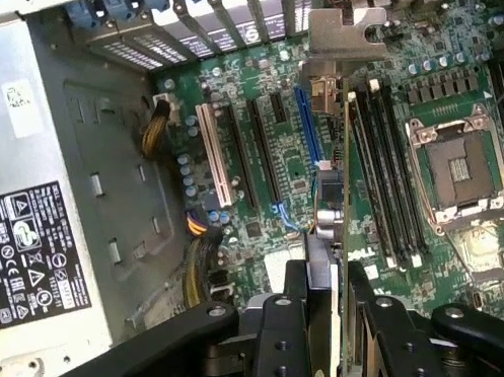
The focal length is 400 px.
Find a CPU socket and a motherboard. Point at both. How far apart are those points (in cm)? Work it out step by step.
CPU socket: at (458, 162), depth ≈ 33.6 cm
Motherboard: at (462, 210), depth ≈ 33.3 cm
Difference in the image plane ≈ 4.0 cm
Depth difference = 33.6 - 33.3 = 0.3 cm
Straight-line distance = √(difference in the image plane² + depth difference²) = √(4.0² + 0.3²) = 4.0 cm
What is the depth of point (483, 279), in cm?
29.1
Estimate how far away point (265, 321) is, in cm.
9.5
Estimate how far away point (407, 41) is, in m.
0.335
